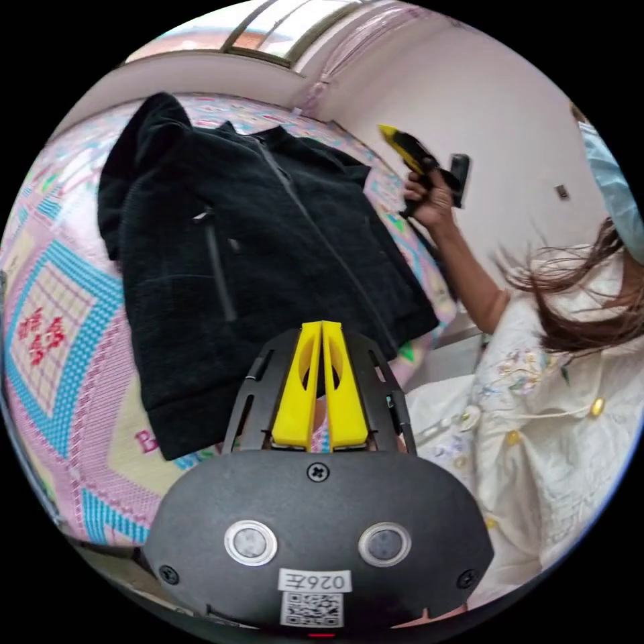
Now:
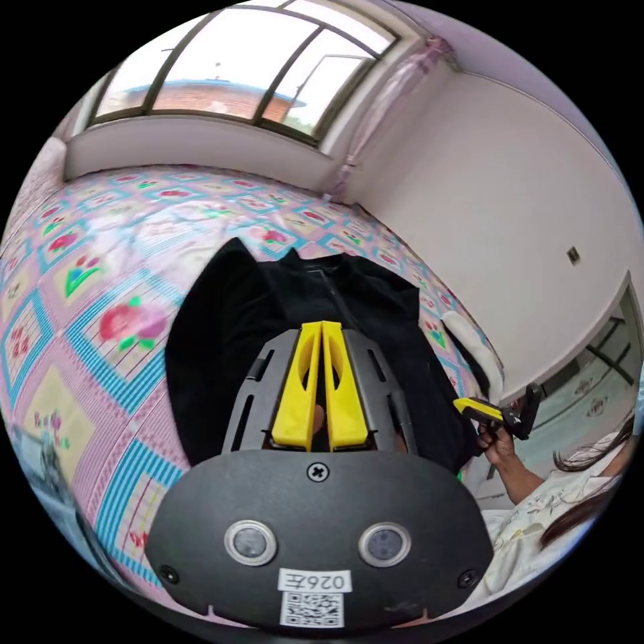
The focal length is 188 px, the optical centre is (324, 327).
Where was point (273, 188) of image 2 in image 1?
[237, 102]
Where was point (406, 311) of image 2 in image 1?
[346, 174]
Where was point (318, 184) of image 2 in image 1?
[289, 100]
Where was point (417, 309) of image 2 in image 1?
[363, 178]
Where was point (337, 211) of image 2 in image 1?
[305, 122]
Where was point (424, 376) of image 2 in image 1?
[358, 223]
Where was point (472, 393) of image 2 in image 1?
[433, 282]
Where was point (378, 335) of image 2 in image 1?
[305, 180]
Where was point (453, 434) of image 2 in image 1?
[396, 289]
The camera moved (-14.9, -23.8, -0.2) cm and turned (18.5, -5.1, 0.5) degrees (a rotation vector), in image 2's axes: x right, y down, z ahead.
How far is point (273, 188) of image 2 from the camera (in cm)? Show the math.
Same point in image 1: (237, 102)
Lens distortion: too large to triangulate
Depth by eye ≈ 104.5 cm
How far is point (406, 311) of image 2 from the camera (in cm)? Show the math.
Same point in image 1: (346, 174)
Lens distortion: too large to triangulate
Depth by eye ≈ 57.1 cm
